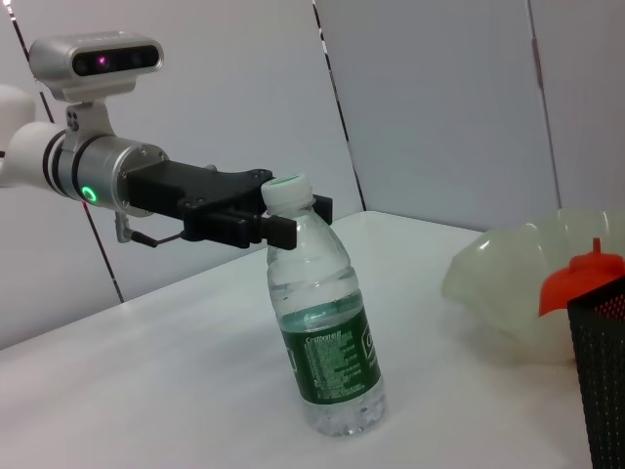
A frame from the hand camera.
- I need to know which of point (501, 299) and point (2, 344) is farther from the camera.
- point (2, 344)
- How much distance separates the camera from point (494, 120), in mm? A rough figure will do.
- 646mm
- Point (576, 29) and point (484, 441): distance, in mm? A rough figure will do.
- 363mm
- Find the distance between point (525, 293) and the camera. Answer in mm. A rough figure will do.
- 518mm
